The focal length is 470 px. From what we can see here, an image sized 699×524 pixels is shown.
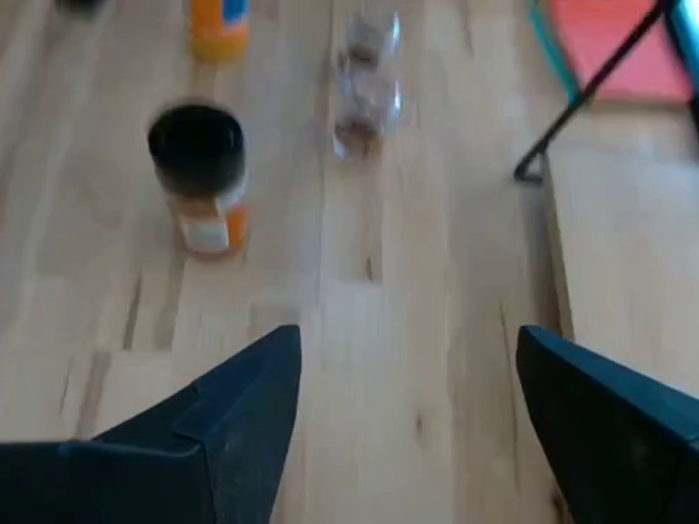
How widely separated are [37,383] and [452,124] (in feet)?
1.124

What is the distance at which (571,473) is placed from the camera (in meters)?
0.081

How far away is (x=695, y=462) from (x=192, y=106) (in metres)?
0.233

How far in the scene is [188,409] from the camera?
6.7 centimetres

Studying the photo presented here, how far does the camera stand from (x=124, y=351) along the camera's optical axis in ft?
0.917

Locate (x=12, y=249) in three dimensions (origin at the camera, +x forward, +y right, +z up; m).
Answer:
(0.290, -0.203, 0.007)

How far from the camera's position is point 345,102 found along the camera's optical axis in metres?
0.331

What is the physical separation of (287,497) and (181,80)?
0.982 ft

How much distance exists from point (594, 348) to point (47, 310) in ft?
1.090

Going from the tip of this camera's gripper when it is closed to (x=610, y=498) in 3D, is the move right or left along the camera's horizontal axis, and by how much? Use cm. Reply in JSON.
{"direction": "right", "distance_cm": 2.6}

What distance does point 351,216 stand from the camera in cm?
34.2

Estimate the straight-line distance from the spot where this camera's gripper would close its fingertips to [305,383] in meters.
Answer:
0.196

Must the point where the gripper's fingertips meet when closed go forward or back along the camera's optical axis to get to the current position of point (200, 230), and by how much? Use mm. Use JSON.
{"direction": "forward", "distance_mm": 160}

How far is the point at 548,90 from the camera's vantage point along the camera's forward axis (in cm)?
43.1

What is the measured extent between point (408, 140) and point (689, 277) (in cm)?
22.9

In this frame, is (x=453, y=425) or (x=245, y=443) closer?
(x=245, y=443)

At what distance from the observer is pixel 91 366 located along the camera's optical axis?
0.273 metres

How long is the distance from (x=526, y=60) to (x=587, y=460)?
1.470ft

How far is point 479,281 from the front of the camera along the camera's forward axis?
0.342 metres

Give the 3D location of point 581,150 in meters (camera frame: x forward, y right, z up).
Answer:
(0.350, 0.176, 0.084)

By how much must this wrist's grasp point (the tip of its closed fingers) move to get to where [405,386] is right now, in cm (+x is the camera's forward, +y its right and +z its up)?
(19.4, 2.2, -6.1)

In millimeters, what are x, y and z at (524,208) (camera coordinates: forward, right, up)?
(375, 142, 43)

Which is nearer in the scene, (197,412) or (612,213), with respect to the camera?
(197,412)

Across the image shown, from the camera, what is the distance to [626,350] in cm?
29.3

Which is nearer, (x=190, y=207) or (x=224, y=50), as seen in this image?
(x=190, y=207)

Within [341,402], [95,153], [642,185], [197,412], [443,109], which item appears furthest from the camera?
[443,109]

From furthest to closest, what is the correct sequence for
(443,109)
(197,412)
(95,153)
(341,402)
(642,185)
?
1. (443,109)
2. (642,185)
3. (95,153)
4. (341,402)
5. (197,412)
